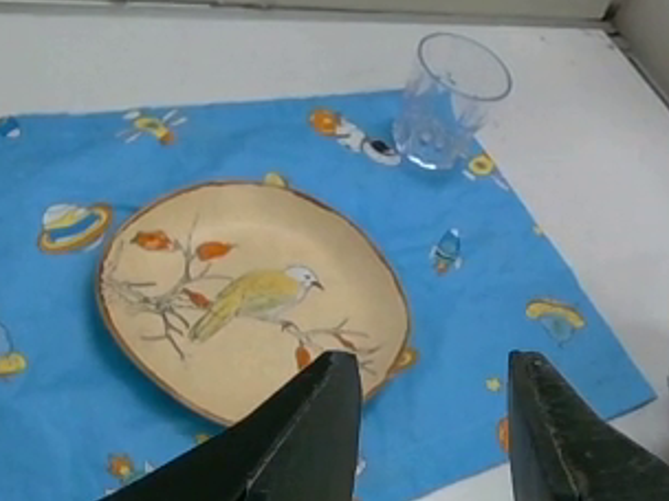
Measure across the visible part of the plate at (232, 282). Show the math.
Actual size ≈ 19.5 cm
Opposite edges: (107, 325), (390, 270)
Size in the image = √((390 - 107)² + (325 - 270)²) = 288 px
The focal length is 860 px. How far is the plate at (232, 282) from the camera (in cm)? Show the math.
Distance from the camera = focal length × actual size / size in the image = 860 × 19.5 / 288 = 58.2 cm
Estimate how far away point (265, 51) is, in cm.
75.7
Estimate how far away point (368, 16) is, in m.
0.864
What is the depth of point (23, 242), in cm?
52.5
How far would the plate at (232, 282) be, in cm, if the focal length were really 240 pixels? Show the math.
Distance from the camera = focal length × actual size / size in the image = 240 × 19.5 / 288 = 16.2 cm
